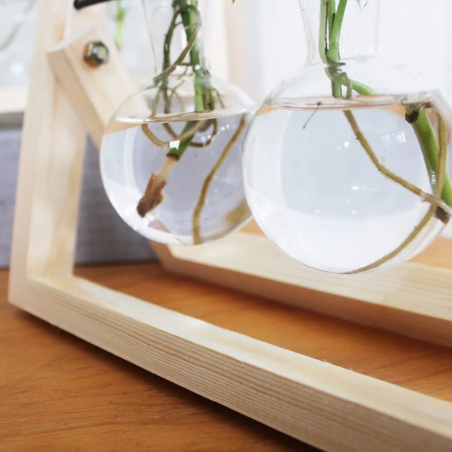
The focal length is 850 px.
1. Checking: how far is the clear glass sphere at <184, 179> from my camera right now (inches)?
around 15.3 inches
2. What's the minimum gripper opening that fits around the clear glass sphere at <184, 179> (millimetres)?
around 80 millimetres
